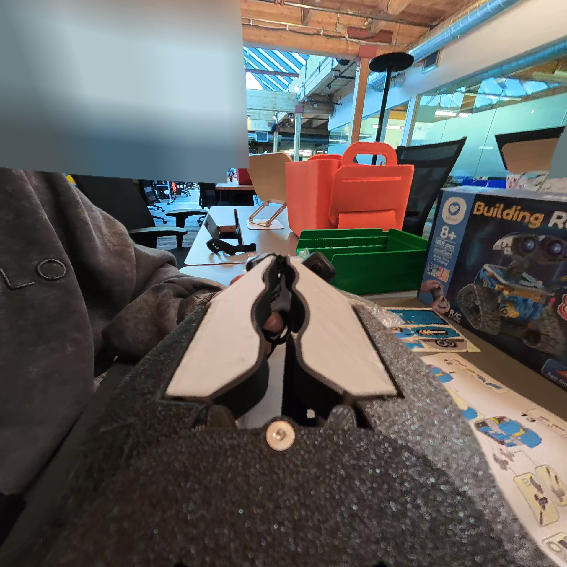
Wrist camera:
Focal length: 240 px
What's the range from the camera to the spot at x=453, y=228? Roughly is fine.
Around 41 centimetres.

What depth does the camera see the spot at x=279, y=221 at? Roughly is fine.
126 centimetres, roughly.

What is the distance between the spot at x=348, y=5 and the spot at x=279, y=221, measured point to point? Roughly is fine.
About 518 centimetres.

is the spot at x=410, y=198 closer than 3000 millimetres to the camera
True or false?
true

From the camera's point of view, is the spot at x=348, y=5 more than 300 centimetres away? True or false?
true

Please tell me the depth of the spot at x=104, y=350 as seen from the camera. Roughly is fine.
31 centimetres from the camera.

